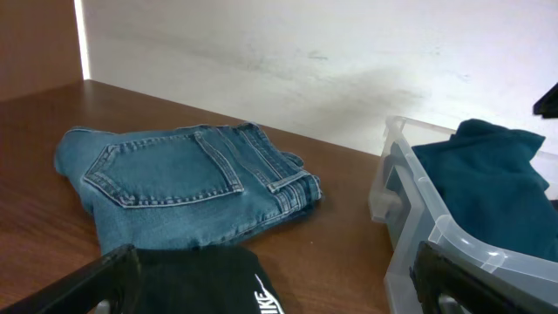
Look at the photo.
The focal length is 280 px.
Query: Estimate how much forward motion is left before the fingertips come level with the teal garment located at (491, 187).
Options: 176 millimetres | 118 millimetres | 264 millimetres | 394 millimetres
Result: 176 millimetres
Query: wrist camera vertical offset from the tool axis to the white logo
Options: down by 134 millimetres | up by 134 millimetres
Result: down by 134 millimetres
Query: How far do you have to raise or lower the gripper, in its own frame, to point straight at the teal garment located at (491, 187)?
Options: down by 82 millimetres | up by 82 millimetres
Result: down by 82 millimetres
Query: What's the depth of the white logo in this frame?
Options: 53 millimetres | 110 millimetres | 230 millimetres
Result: 230 millimetres
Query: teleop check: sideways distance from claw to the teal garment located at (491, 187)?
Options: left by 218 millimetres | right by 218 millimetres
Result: right by 218 millimetres
